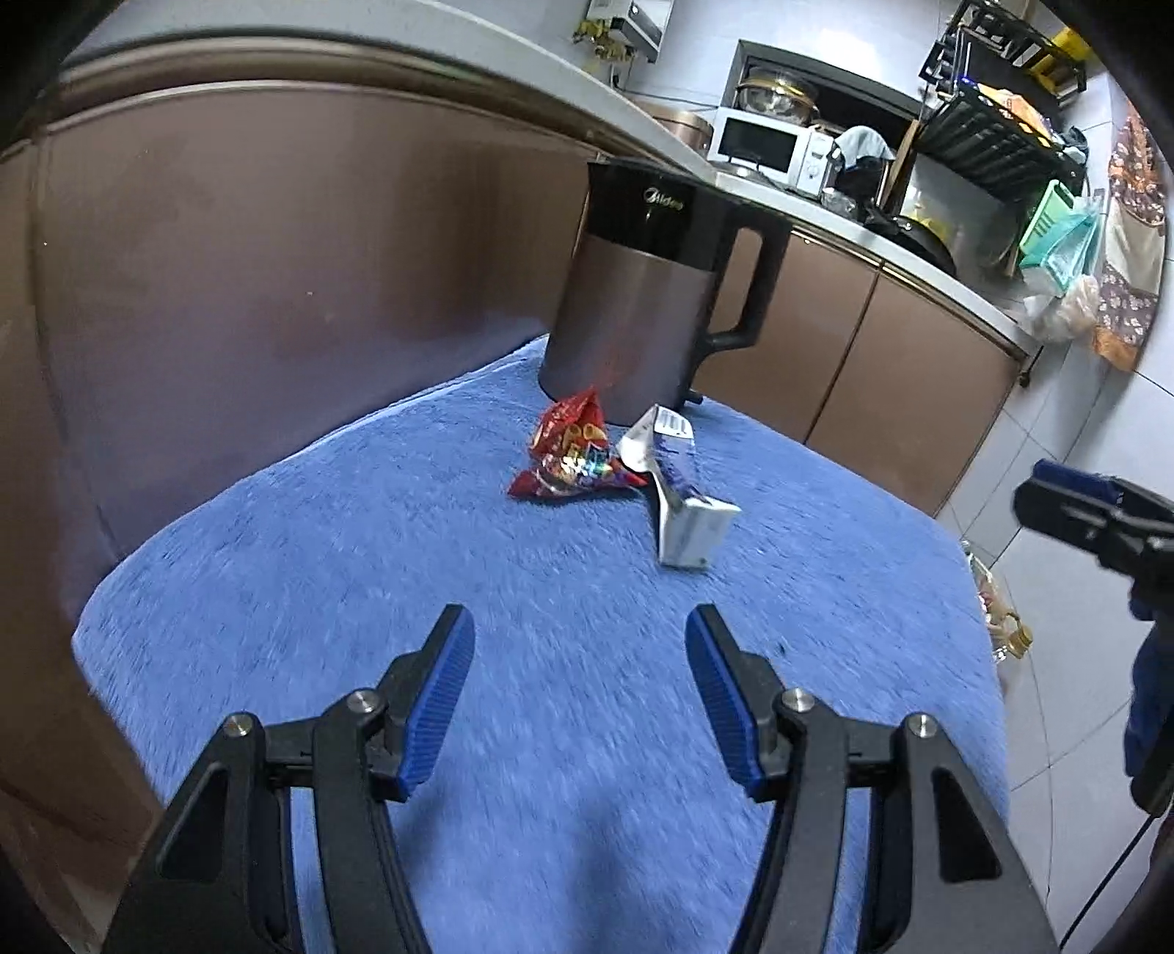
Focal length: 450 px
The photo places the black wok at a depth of 0.733 metres.
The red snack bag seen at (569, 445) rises 0.059 metres from the table.
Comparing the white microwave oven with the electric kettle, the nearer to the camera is the electric kettle.
